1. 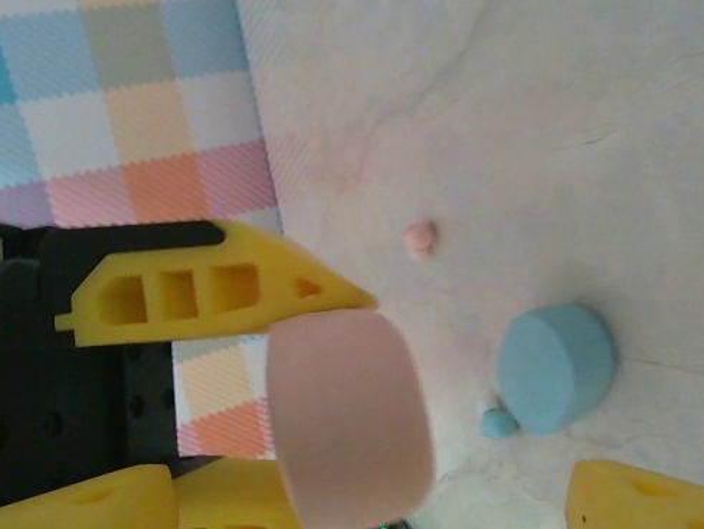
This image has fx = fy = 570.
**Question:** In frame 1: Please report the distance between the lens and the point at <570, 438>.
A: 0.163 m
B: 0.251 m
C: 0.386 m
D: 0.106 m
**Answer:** B

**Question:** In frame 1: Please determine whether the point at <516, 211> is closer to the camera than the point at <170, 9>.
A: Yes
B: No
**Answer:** A

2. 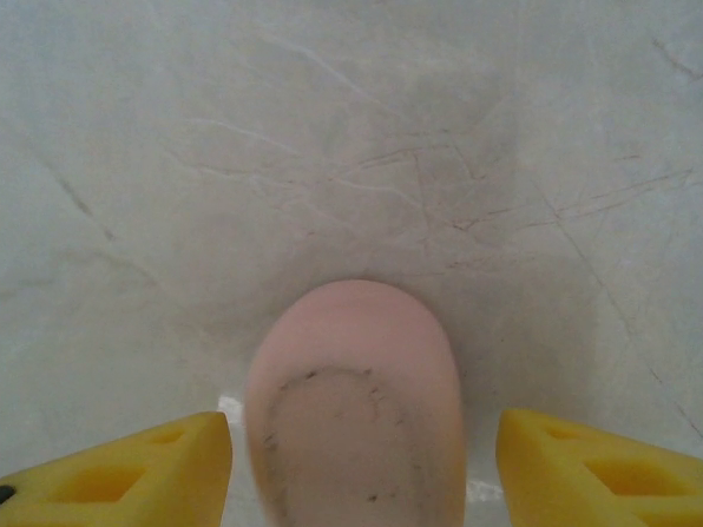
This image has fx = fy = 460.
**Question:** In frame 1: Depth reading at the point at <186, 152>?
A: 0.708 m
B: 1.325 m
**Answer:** A

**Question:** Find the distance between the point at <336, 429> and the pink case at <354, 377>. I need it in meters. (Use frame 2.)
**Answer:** 0.011 m

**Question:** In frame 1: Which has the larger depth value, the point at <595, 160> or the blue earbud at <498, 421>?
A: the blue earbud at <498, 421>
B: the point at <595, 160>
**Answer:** A

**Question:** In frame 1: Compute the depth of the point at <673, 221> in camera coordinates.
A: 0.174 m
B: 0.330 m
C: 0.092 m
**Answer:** A

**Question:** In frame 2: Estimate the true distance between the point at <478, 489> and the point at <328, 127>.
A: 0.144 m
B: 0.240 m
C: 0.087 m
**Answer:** C

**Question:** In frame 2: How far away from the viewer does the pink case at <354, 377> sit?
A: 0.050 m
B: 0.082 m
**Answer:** B

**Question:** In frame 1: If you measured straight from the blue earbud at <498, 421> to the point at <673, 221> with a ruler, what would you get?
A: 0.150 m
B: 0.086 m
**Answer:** A

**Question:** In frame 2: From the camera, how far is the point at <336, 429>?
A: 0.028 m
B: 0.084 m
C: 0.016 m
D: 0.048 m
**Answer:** B

